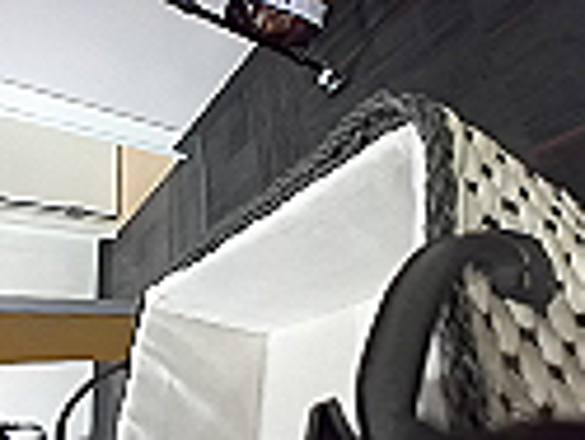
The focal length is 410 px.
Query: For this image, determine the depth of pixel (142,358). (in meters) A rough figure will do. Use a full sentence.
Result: Pixel (142,358) lies at roughly 0.4 m from the camera.
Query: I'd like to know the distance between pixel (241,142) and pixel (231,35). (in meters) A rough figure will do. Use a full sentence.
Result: The distance of pixel (241,142) from pixel (231,35) is about 0.5 m.
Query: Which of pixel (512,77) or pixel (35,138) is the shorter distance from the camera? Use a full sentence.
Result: Checking pixel (512,77) against pixel (35,138), the one with less depth is pixel (512,77).
